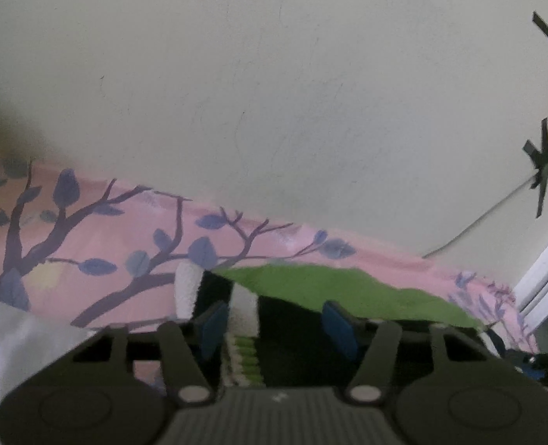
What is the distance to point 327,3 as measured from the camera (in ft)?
0.612

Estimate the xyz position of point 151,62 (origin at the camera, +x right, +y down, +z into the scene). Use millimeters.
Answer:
(-101, -134, 197)

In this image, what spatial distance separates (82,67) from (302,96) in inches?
7.85

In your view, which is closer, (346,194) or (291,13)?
(291,13)

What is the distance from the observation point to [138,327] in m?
0.152

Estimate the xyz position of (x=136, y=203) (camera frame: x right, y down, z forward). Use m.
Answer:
(-0.128, -0.019, 0.248)

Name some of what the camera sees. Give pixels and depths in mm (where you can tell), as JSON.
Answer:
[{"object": "small garment", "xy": [350, 287]}, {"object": "pink bedsheet", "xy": [89, 237], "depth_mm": 195}]

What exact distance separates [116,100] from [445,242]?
431 mm

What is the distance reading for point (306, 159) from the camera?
26.9 cm

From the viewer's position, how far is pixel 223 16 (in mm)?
185

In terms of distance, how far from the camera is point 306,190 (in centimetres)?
28.9

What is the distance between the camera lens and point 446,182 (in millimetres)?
303

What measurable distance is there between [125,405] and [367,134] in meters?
0.276

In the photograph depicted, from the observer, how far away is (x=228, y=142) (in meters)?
0.250

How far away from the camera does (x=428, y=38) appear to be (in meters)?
0.206

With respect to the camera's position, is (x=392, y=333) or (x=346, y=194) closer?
(x=392, y=333)

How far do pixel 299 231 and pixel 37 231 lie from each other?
0.254 meters

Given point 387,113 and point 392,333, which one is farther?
point 387,113
